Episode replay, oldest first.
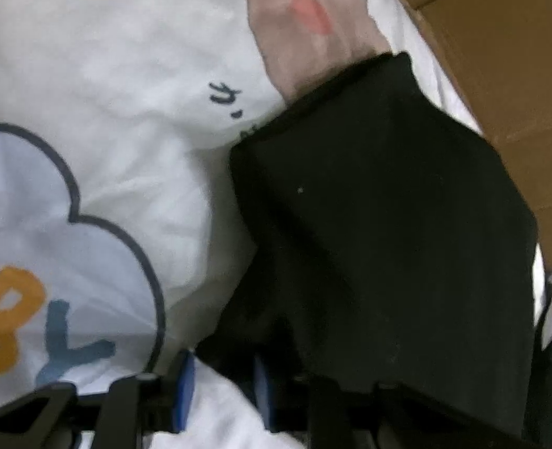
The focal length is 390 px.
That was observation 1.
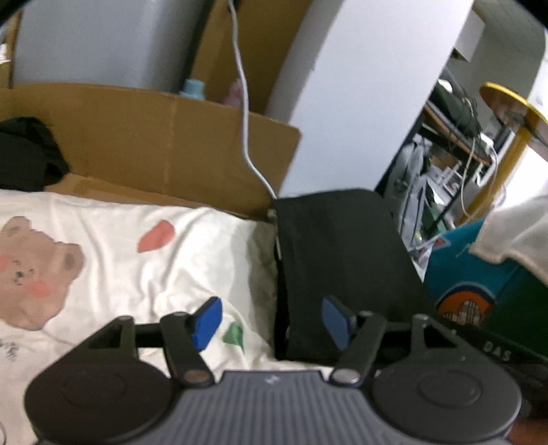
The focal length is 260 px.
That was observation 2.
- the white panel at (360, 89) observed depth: 359mm
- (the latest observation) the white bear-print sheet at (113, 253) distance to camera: 355mm
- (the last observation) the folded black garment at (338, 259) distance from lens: 396mm
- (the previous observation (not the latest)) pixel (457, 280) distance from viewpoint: 225mm
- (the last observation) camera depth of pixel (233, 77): 612mm
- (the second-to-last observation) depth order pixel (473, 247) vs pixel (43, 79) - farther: Pixel (473, 247)
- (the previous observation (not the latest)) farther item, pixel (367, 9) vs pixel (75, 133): Pixel (367, 9)
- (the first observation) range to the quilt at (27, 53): 128mm
